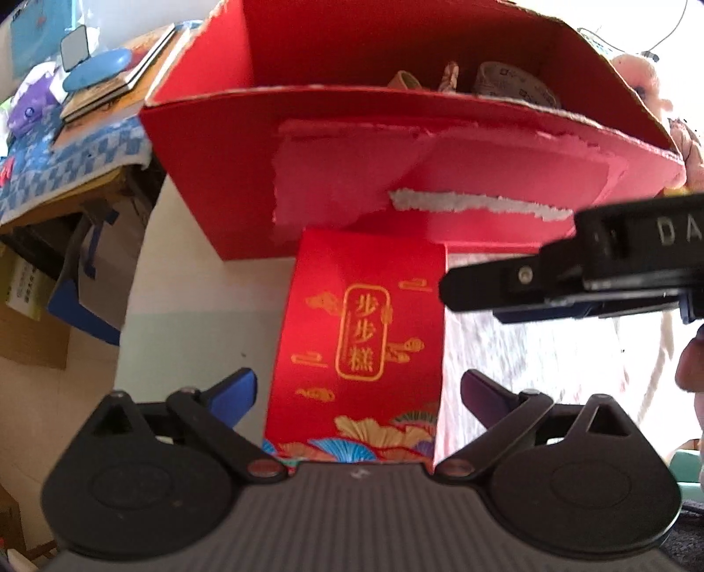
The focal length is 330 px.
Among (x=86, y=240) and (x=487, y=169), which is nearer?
(x=487, y=169)

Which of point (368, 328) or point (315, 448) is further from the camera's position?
point (368, 328)

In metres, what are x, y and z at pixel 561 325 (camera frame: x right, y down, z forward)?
(0.144, 0.024, 0.207)

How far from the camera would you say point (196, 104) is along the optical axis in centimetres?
9.5

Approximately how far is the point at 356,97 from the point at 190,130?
67 millimetres

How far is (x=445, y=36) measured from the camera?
8.56 inches

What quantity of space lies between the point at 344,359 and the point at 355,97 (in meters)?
0.111

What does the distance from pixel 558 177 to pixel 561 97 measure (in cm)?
16.4

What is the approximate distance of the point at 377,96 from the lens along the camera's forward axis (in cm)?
10.2

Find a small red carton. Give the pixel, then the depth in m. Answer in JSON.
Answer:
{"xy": [365, 342], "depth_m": 0.153}

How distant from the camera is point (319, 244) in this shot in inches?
6.69

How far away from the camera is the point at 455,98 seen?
102 mm

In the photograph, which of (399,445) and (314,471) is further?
(399,445)

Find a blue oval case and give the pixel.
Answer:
(96, 71)

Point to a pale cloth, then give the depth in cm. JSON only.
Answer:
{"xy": [528, 351], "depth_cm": 19.8}

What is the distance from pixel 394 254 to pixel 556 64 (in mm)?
259

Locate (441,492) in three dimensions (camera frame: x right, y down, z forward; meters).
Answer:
(0.015, 0.038, 0.052)

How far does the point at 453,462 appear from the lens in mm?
62

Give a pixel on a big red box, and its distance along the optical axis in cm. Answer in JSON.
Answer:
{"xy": [352, 132], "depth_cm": 11.8}

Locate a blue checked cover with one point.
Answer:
(66, 166)

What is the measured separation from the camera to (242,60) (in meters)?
0.201

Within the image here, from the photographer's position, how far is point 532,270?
0.313ft
